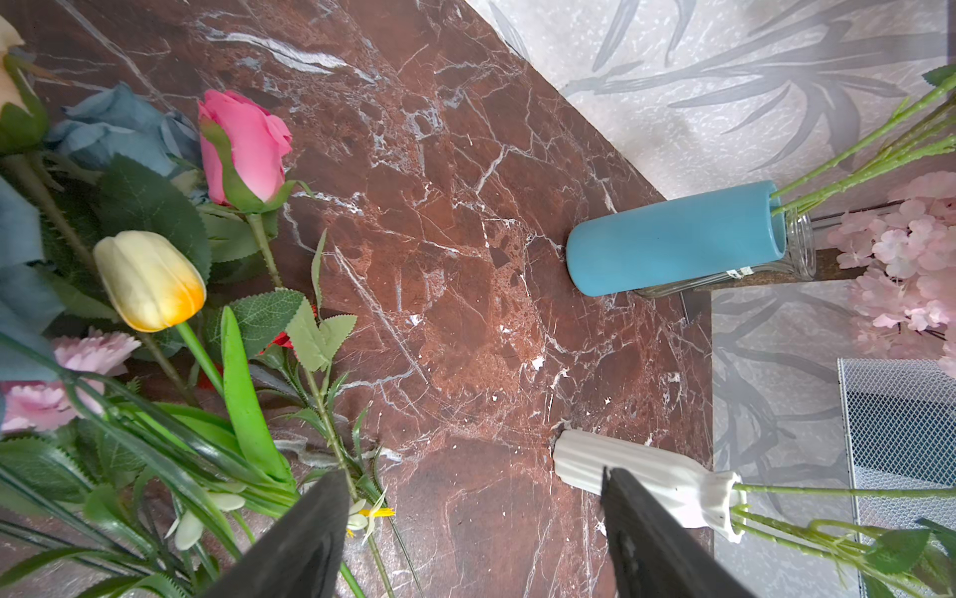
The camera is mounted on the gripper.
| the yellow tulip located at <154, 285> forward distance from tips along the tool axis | 3.0 in |
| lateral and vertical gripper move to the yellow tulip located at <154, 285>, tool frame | Left 5.8 in; up 1.0 in |
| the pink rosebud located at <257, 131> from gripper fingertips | 7.8 in |
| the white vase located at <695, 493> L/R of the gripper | Right |
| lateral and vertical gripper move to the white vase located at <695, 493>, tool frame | Right 7.8 in; down 7.6 in |
